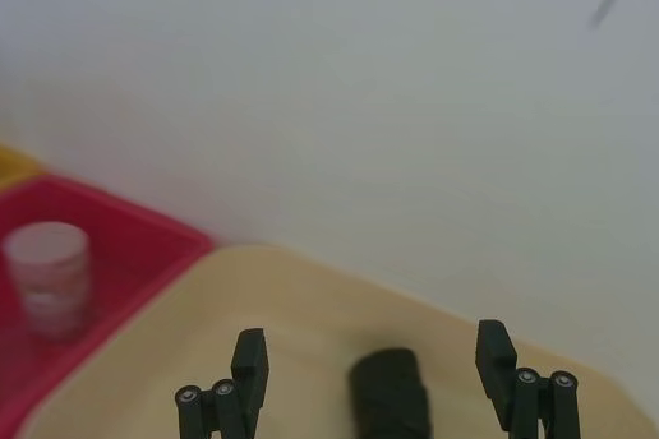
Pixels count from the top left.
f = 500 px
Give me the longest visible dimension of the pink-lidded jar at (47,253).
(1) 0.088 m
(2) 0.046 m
(1)
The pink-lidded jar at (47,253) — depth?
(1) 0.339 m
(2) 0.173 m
(1)
